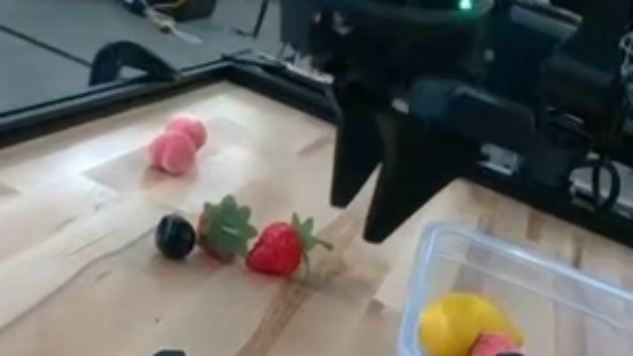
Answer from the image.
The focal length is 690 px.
Operator: Estimate the true distance between pixel x=200, y=287 and pixel x=240, y=132.
Robot: about 30.1 centimeters
Operator: Looking at this photo, what's the depth of pixel x=451, y=96?
Robot: about 32.8 centimeters
Operator: Please determine how far apart pixel x=49, y=244 and pixel x=574, y=225 are.
Robot: about 57.3 centimeters
Operator: what depth is pixel x=43, y=346 at
Robot: about 32.1 centimeters
Operator: How far away does pixel x=574, y=225 sit from the point where this was shot?
Robot: about 76.7 centimeters
Operator: How far is pixel x=509, y=270 from where the picture was taken?
Robot: about 42.4 centimeters
Operator: Would you say pixel x=240, y=132 or pixel x=200, y=287 is farther from the camera?
Robot: pixel x=240, y=132
Operator: camera to pixel x=49, y=244 distance pls
Robot: about 40.6 centimeters
